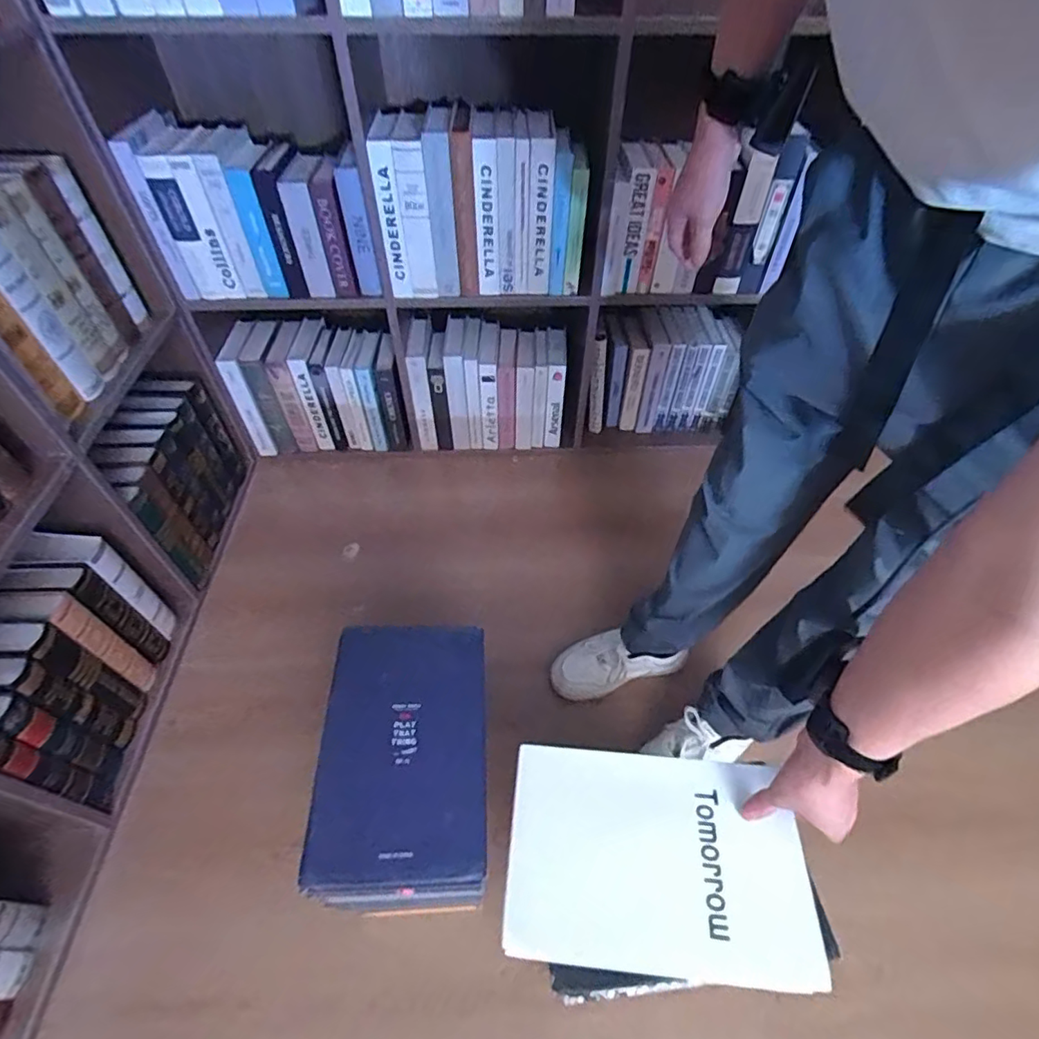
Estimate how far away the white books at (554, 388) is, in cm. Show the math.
Opposite edges: (557, 329), (554, 448)
Real size ≈ 28.7 cm
Apparent size = √((557 − 554)² + (448 − 329)²) = 119 px
Focal length ≈ 540 px
Depth = focal length × real size / apparent size = 540 × 28.7 / 119 = 130.2 cm
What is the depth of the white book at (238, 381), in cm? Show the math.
Opposite edges: (240, 320), (259, 454)
Real size ≈ 31.3 cm
Apparent size = √((259 − 240)² + (454 − 320)²) = 135 px
Depth = focal length × real size / apparent size = 540 × 31.3 / 135 = 125.2 cm
